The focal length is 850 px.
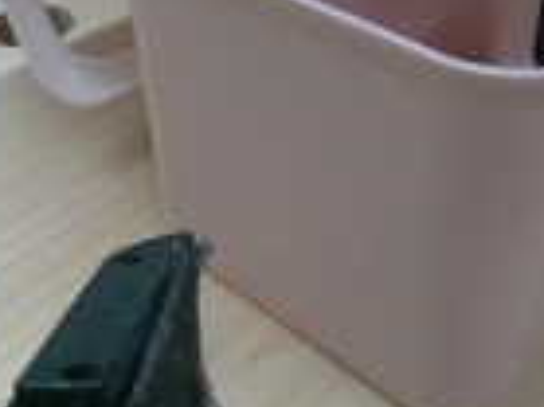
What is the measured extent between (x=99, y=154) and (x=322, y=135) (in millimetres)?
180

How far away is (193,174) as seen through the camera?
0.934ft

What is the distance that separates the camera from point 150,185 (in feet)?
1.18

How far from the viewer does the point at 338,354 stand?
0.27m

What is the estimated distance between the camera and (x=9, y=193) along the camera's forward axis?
1.178 ft

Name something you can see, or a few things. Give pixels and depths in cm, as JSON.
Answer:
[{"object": "box handle", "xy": [37, 17], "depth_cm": 33.6}]

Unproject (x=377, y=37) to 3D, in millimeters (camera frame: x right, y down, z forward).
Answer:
(24, -37, 189)

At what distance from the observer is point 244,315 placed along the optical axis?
0.30 metres

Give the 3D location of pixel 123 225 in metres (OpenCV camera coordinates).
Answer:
(-0.058, 0.009, 0.341)

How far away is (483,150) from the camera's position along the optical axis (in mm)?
188

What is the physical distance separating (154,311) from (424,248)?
13.8cm

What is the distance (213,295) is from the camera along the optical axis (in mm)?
307

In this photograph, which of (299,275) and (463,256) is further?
(299,275)

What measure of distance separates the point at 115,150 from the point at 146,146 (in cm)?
1.4

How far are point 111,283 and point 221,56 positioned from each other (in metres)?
0.16

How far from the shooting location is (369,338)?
254 millimetres

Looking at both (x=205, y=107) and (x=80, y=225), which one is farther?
(x=80, y=225)

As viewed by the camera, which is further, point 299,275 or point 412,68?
point 299,275
